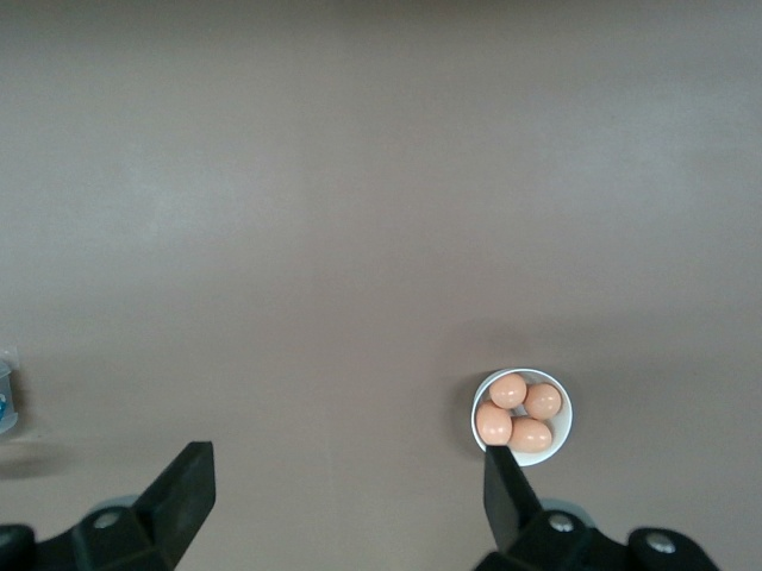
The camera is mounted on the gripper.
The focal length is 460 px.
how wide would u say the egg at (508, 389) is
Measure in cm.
4 centimeters
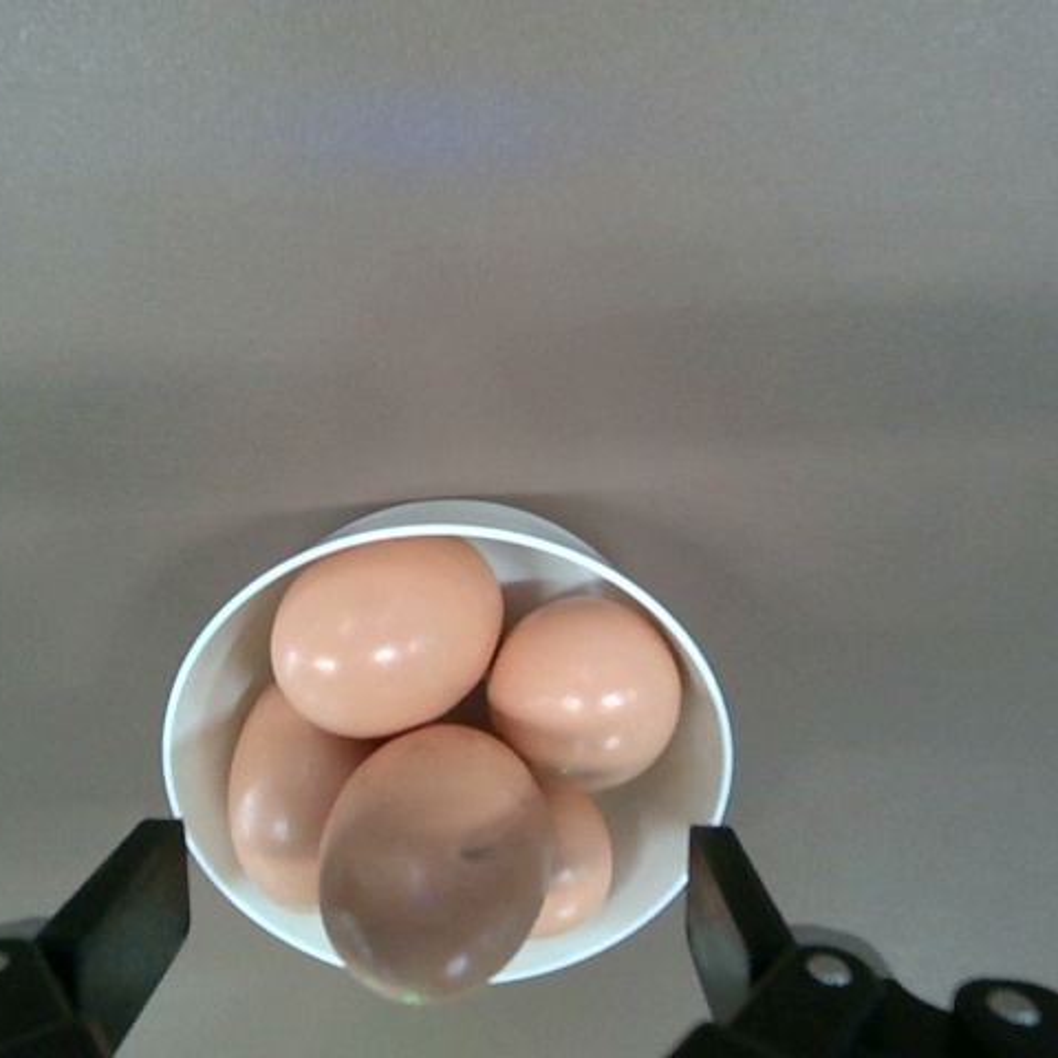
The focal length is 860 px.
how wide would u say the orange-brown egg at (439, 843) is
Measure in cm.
4 centimeters
